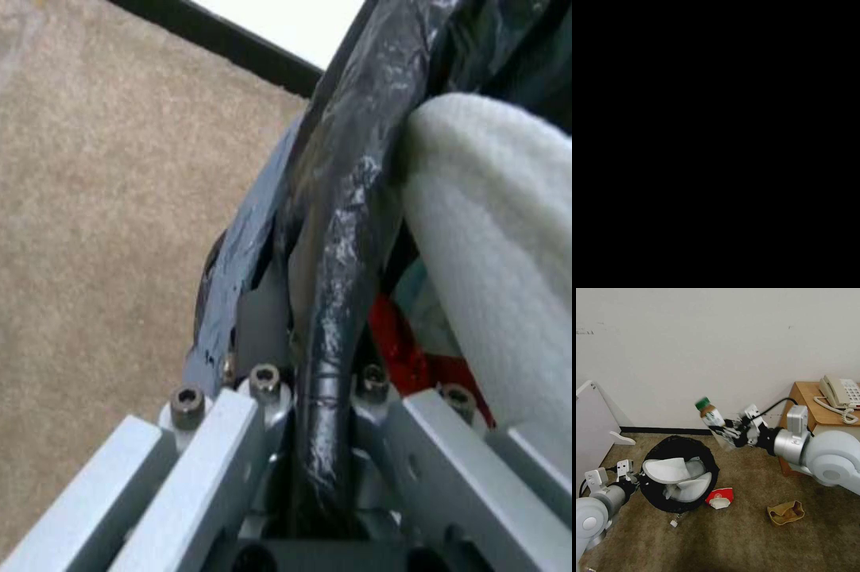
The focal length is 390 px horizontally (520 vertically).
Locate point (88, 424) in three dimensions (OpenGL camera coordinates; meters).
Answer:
(-0.209, -0.110, -0.395)

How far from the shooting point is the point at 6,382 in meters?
0.373

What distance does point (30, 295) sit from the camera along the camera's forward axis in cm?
40.9

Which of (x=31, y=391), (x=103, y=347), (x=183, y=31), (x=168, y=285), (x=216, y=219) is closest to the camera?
(x=31, y=391)

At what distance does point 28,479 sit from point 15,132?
1.048 ft

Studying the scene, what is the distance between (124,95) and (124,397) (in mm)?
334

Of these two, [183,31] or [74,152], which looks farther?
[183,31]

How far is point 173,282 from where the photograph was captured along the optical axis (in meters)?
0.490

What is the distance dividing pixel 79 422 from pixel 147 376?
0.079 m

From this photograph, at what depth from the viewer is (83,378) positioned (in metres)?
0.406

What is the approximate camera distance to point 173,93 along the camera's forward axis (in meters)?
0.591

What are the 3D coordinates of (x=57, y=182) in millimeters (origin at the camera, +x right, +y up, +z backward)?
(-286, 97, -464)

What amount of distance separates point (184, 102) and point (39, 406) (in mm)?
388

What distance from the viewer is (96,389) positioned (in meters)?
0.410

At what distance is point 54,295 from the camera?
16.54 inches

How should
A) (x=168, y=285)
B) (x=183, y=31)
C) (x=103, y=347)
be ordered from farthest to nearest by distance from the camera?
(x=183, y=31) → (x=168, y=285) → (x=103, y=347)

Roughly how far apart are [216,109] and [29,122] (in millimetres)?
267

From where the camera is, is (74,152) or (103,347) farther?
(74,152)

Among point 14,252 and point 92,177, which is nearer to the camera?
point 14,252

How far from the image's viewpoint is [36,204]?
1.456ft

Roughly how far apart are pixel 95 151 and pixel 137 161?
5.6 centimetres

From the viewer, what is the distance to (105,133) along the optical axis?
517 millimetres

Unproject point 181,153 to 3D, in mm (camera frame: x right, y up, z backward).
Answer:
(-154, 146, -560)
